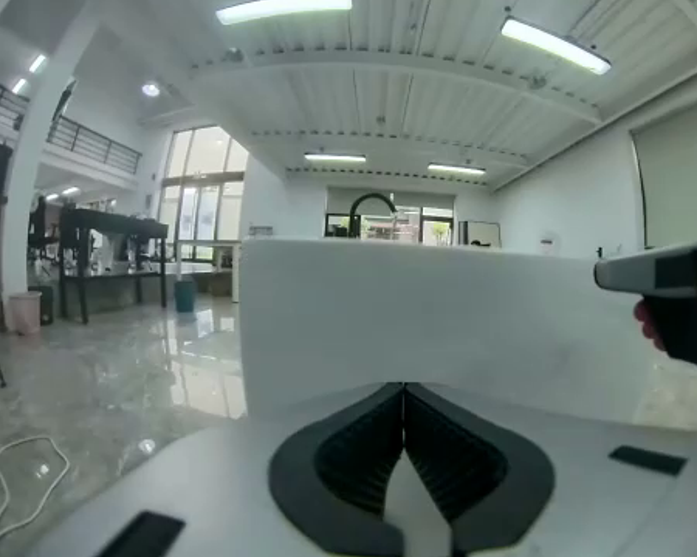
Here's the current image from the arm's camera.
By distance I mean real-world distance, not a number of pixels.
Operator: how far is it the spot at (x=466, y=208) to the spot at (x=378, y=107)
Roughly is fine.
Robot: About 3.33 metres.
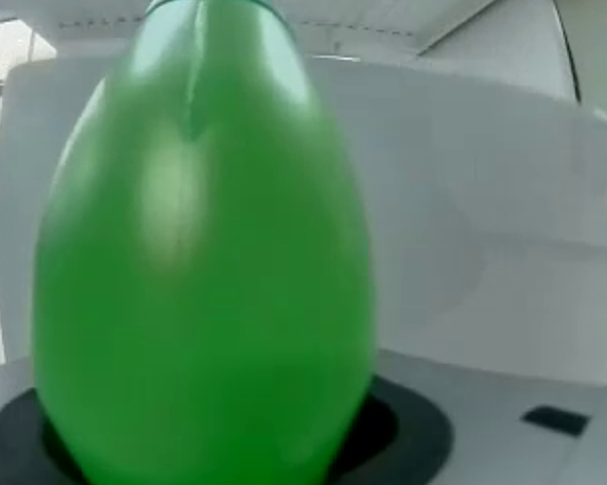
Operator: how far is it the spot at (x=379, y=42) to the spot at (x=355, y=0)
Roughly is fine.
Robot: About 1.08 metres.
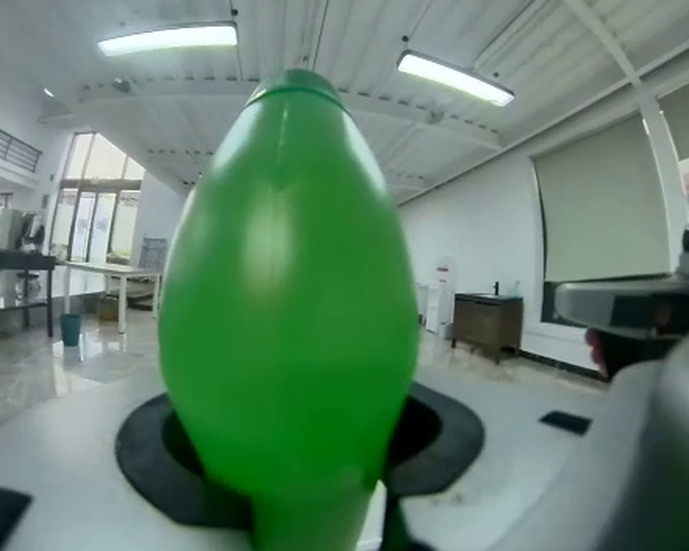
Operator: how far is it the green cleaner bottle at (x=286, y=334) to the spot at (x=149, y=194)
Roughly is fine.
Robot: About 6.22 metres.
